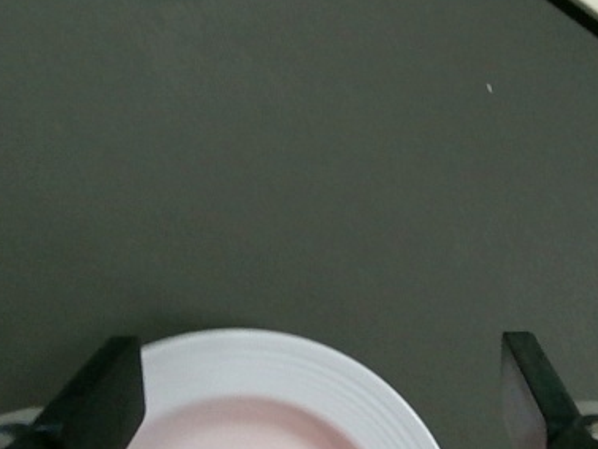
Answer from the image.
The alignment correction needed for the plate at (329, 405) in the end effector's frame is 0.2 inches left and 2.8 inches down.
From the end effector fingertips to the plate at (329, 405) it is 5.4 inches.
